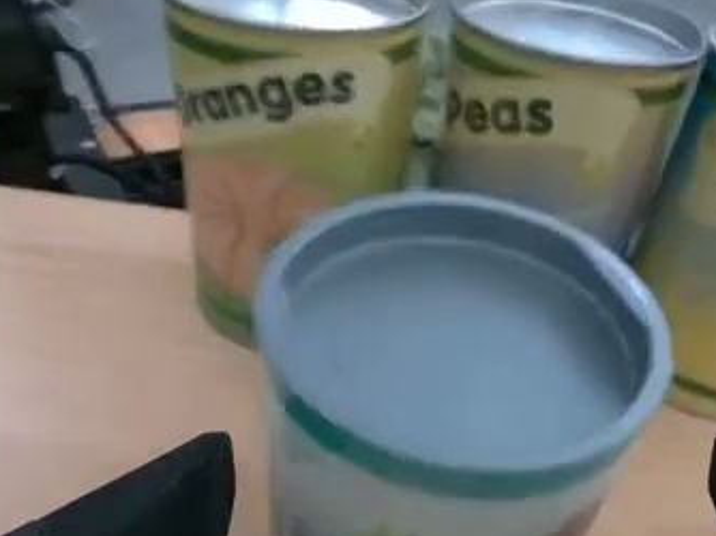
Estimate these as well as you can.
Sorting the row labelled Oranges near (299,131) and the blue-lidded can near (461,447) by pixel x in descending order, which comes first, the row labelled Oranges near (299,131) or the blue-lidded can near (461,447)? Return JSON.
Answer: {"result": "the blue-lidded can"}
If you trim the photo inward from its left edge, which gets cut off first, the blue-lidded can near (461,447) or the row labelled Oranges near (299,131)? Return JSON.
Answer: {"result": "the row labelled Oranges"}
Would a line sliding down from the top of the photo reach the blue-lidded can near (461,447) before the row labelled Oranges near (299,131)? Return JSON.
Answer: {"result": "no"}
